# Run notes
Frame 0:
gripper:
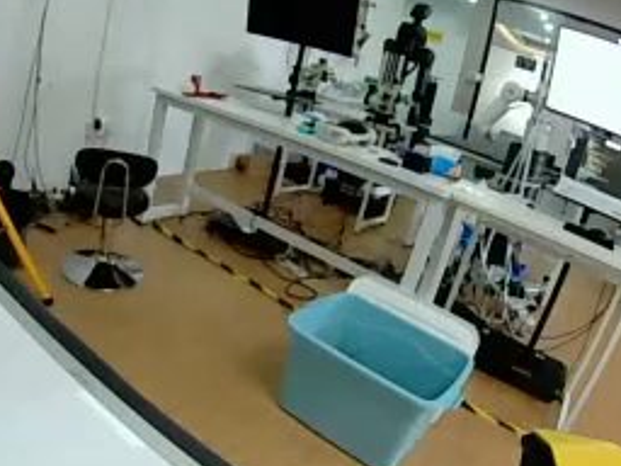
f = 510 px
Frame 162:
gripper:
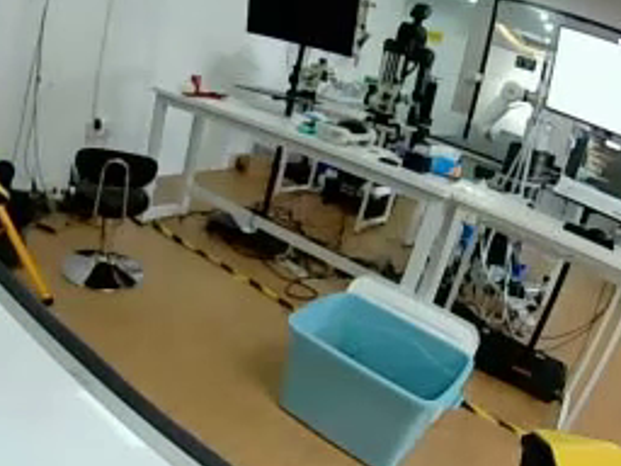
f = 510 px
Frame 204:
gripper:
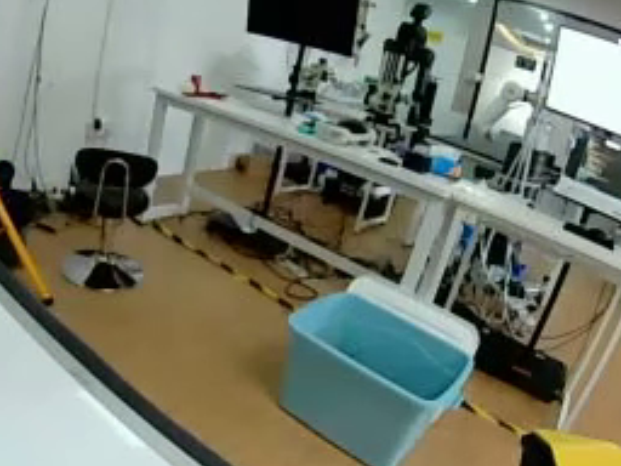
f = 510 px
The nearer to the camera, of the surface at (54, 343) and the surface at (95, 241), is the surface at (54, 343).
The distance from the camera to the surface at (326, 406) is 1.49 m.
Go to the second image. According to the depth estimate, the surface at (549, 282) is 2.86 m from the camera.
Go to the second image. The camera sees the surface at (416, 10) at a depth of 3.74 m.
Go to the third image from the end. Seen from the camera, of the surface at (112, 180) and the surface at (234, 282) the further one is the surface at (234, 282).
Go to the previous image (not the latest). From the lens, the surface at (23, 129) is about 2.40 m away.
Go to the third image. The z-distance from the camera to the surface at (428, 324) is 1.73 m.
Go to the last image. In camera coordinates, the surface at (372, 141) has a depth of 2.30 m.
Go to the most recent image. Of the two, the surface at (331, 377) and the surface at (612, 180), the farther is the surface at (612, 180).
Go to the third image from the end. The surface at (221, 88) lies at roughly 3.65 m from the camera.
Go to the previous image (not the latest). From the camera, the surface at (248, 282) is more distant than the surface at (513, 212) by 0.66 m.
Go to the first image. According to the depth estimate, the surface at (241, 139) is 4.07 m from the camera.
